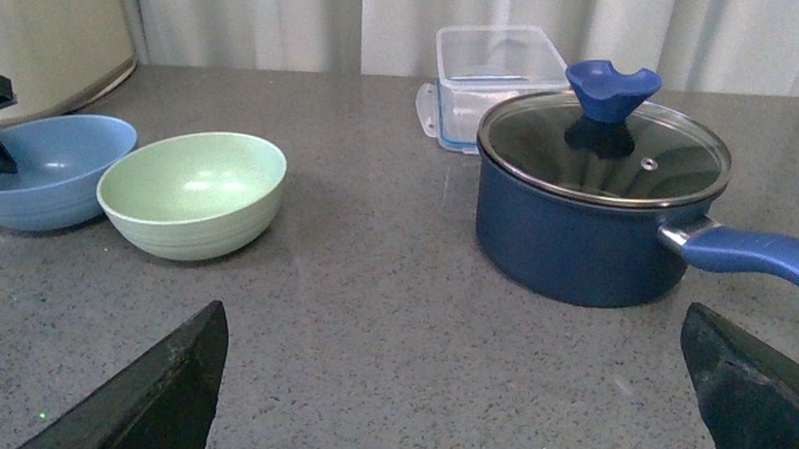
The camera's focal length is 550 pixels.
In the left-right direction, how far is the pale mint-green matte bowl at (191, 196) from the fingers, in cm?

Estimate: 18.5 centimeters left.

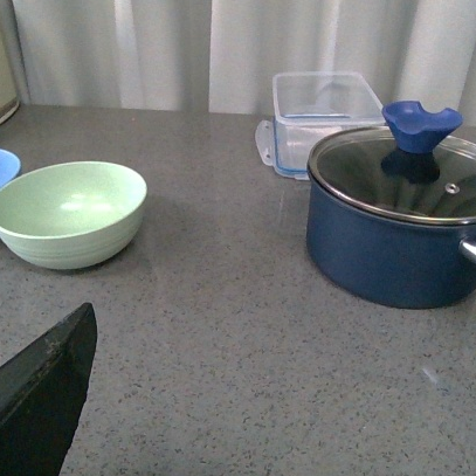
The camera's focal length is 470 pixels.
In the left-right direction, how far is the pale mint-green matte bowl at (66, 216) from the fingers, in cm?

Estimate: 18.5 centimeters left.

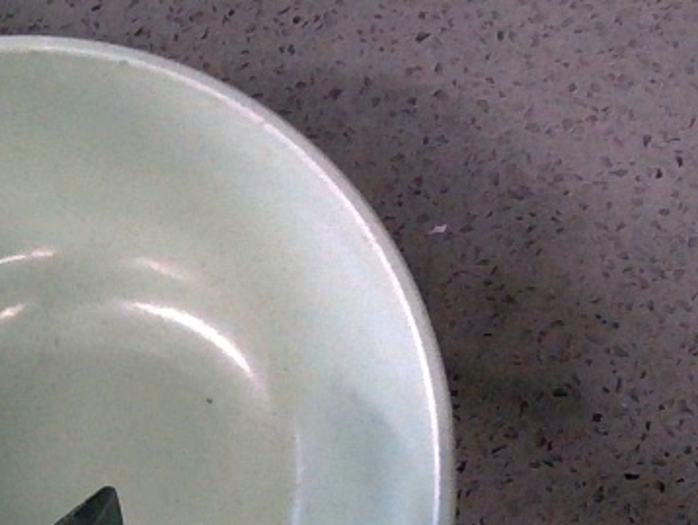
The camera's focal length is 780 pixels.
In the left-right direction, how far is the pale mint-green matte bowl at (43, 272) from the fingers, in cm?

Estimate: 7.2 centimeters left.

